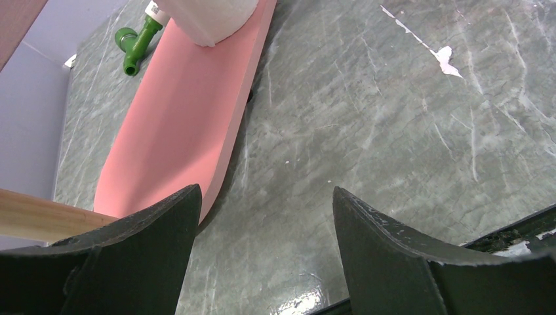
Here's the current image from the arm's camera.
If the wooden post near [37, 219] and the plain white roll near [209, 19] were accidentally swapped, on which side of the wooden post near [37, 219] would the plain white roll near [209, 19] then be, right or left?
left

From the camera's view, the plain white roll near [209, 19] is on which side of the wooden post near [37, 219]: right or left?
right

